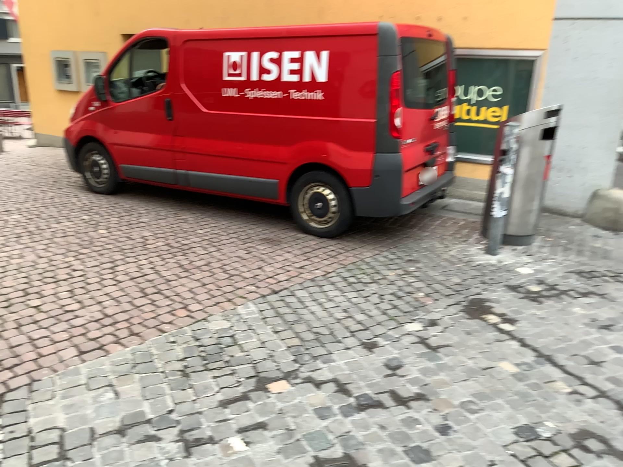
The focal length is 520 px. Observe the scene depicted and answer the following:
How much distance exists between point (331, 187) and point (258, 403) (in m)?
2.62

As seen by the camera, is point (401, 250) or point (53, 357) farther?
point (401, 250)

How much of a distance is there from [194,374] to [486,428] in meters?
1.41

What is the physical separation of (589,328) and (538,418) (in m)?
1.25

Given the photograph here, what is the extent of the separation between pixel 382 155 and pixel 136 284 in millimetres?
2266

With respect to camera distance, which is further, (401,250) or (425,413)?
(401,250)

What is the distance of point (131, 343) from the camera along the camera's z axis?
2.91 metres

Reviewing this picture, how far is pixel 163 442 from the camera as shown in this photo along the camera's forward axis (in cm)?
214

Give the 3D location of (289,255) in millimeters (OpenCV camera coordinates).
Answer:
(-143, 184, 4406)

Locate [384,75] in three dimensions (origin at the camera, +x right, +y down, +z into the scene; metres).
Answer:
(0.64, -1.30, 4.26)

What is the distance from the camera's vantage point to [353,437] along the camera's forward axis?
86.7 inches

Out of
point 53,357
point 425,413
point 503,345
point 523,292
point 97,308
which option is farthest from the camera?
point 523,292

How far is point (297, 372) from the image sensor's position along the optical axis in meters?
2.68

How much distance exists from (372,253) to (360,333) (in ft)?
5.06

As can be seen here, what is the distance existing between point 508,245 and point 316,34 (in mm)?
2598

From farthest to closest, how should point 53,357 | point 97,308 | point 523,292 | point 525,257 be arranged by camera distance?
point 525,257, point 523,292, point 97,308, point 53,357

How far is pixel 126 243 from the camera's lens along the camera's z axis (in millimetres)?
4570

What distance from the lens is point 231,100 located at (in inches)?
194

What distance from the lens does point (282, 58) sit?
4574 millimetres

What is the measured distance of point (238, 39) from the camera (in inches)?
187

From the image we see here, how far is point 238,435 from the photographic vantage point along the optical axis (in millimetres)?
2182

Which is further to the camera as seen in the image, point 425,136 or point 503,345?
point 425,136

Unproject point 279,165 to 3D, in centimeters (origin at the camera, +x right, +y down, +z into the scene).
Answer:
(-25, -63, 480)
